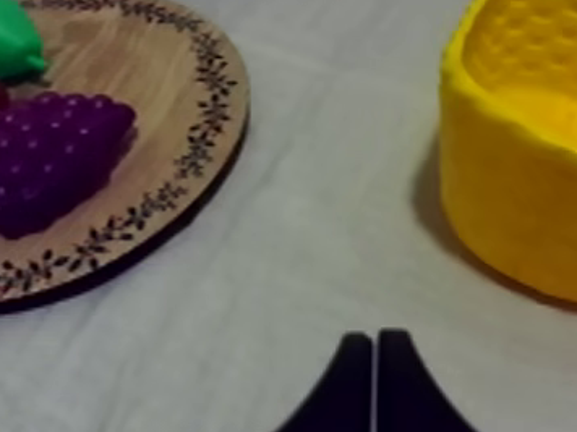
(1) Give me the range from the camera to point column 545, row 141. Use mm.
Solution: 239
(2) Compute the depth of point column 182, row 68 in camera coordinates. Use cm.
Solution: 41.1
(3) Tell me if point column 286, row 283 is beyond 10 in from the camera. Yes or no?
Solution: Yes.
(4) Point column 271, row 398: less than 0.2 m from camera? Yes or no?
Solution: No.
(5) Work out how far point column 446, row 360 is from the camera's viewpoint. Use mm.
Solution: 290
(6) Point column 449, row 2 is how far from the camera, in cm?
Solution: 52.0
